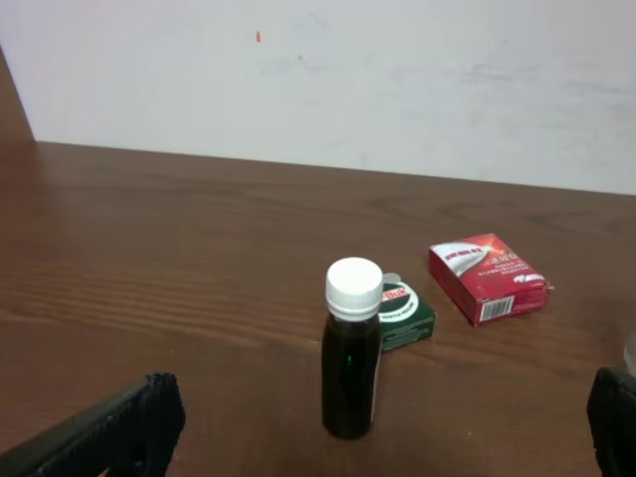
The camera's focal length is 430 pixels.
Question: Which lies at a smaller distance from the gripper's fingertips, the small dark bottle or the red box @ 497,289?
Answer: the small dark bottle

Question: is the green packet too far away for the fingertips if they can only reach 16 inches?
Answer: no

